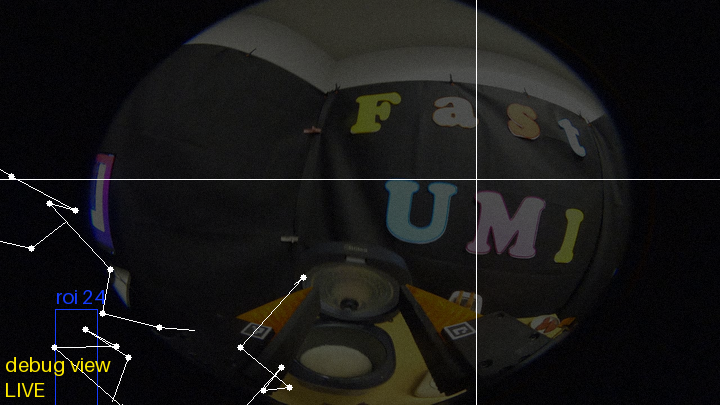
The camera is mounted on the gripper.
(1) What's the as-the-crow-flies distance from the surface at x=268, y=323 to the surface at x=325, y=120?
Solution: 1254 mm
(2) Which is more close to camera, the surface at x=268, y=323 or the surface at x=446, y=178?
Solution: The surface at x=268, y=323
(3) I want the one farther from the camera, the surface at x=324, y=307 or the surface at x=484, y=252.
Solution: The surface at x=484, y=252
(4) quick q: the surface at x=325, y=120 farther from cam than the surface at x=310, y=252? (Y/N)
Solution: Y
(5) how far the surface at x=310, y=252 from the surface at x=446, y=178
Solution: 671 mm
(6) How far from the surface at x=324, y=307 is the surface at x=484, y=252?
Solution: 650 mm
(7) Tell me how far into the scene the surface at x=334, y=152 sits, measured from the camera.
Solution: 986 mm
